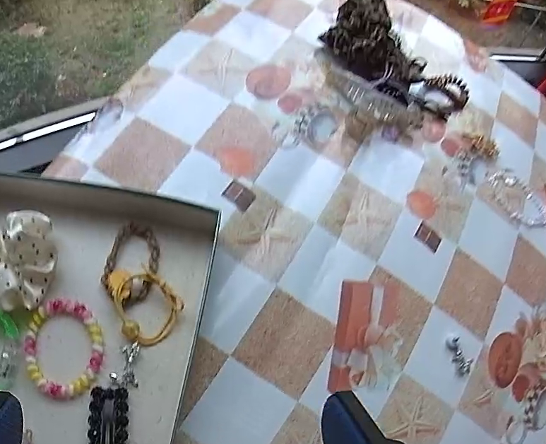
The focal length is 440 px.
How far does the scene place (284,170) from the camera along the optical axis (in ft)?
1.27

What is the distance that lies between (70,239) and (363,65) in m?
0.34

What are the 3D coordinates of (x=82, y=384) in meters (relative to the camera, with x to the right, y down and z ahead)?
(-0.135, 0.117, 0.275)

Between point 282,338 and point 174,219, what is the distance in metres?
0.12

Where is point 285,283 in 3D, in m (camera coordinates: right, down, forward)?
(0.010, 0.048, 0.346)

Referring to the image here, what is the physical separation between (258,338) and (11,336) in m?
0.19

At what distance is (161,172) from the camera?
0.37 metres

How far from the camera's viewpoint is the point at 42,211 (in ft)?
1.08

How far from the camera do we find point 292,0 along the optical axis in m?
0.49

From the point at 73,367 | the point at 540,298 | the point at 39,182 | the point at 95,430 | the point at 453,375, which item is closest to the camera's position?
the point at 95,430

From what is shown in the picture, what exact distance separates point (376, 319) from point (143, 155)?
0.801 feet

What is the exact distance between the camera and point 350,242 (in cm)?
37.2

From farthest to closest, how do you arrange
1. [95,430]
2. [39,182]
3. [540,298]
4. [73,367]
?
[540,298], [39,182], [73,367], [95,430]

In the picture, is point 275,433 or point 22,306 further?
point 275,433

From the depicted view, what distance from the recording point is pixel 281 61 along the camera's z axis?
44.3 cm

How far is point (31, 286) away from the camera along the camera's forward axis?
0.28m

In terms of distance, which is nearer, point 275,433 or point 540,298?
point 275,433

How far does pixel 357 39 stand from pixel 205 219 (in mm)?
268

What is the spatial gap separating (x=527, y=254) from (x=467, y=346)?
13.4 cm

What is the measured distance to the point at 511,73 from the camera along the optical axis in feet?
1.74

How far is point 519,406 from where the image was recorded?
33.7 centimetres

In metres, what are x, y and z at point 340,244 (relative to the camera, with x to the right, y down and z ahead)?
(0.058, 0.018, 0.369)

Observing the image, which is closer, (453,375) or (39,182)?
(39,182)
